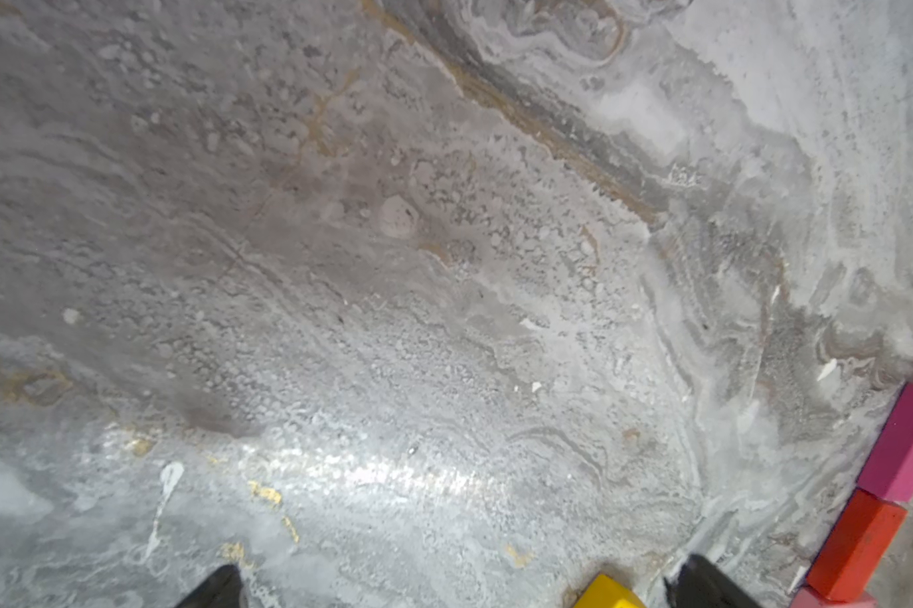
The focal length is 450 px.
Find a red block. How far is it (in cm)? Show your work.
Position in the image: (860, 538)
Opposite edges: (827, 598), (881, 500)
Apparent size = √((881 - 827)² + (598 - 500)²) = 112 px
True size ≈ 6.1 cm
Depth = focal length · true size / apparent size = 450 · 6.1 / 112 = 24.5 cm
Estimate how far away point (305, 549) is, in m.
0.136
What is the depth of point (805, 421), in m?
0.215
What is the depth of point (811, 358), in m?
0.202
